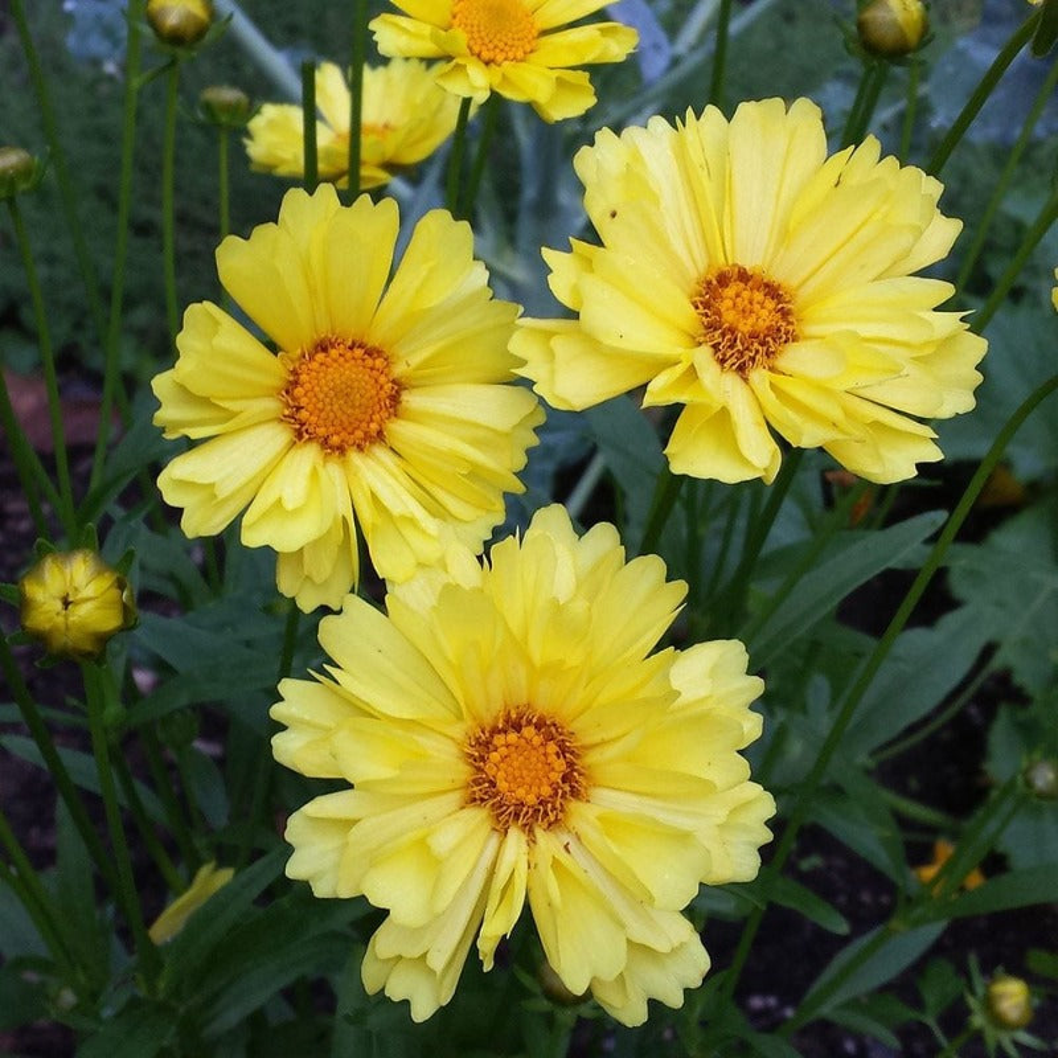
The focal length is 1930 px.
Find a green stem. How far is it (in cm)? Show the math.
Position in the image: (115, 823)
Edges: (86, 661), (147, 981)
Apparent size = sqrt((147 - 86)**2 + (981 - 661)**2) = 326 px
Real size ~ 4.1 cm
Distance = focal length * real size / apparent size = 1930 * 4.1 / 326 = 24.3 cm
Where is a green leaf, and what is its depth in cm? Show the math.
Position in the image: (841, 579)
Edges: (749, 648), (942, 511)
Apparent size = sqrt((942 - 749)**2 + (648 - 511)**2) = 237 px
Real size ~ 3.4 cm
Distance = focal length * real size / apparent size = 1930 * 3.4 / 237 = 27.7 cm
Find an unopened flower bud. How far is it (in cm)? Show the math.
Position in the image: (74, 603)
Edges: (19, 593), (135, 615)
Apparent size = sqrt((135 - 19)**2 + (615 - 593)**2) = 118 px
Real size ~ 1.3 cm
Distance = focal length * real size / apparent size = 1930 * 1.3 / 118 = 21.3 cm
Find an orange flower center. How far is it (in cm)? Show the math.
Position in the image: (524, 770)
Edges: (493, 724), (558, 821)
Apparent size = sqrt((558 - 493)**2 + (821 - 724)**2) = 117 px
Real size ~ 1.3 cm
Distance = focal length * real size / apparent size = 1930 * 1.3 / 117 = 21.4 cm
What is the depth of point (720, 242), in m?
0.229
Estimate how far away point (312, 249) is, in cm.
22.2
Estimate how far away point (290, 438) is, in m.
0.235
